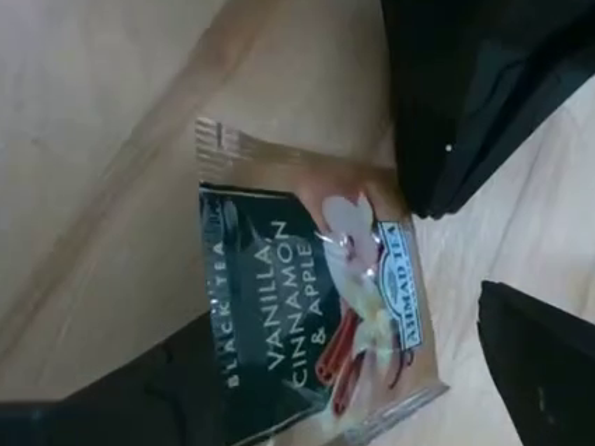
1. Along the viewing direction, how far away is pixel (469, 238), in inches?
5.0 inches
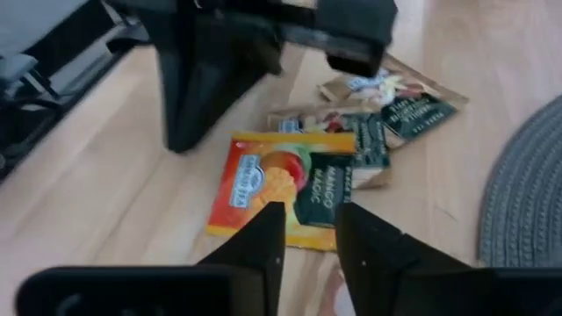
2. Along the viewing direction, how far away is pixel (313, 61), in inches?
9.2 inches
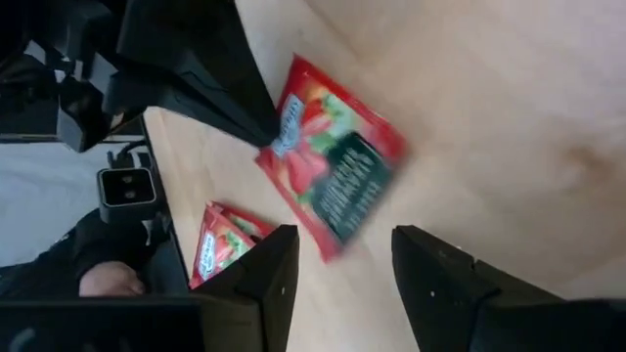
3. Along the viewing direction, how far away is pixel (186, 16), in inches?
6.0 inches
